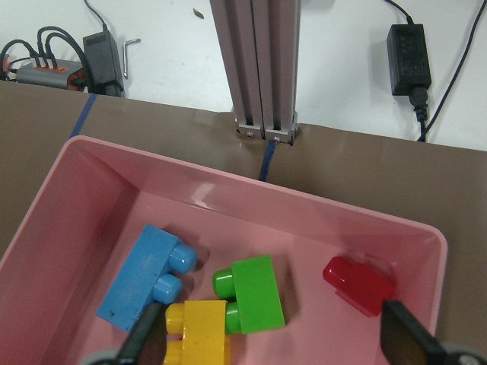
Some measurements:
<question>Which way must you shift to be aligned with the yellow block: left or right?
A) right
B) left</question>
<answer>B)</answer>
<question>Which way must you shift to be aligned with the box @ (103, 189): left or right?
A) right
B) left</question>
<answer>B)</answer>
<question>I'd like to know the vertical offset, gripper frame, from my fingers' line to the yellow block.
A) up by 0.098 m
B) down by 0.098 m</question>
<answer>B)</answer>
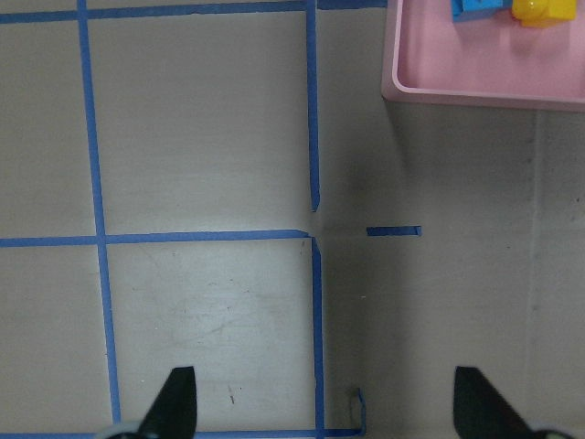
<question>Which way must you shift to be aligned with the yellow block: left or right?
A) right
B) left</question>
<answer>A)</answer>
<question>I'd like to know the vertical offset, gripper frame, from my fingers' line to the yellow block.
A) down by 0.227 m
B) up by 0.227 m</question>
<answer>B)</answer>
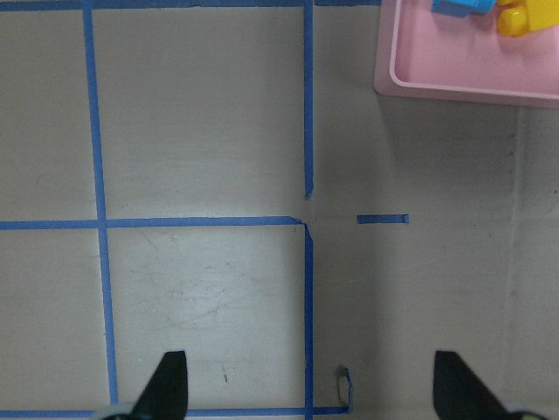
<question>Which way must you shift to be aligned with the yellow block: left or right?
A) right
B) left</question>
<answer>A)</answer>
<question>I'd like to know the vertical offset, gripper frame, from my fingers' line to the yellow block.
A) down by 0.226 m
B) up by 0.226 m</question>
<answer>B)</answer>
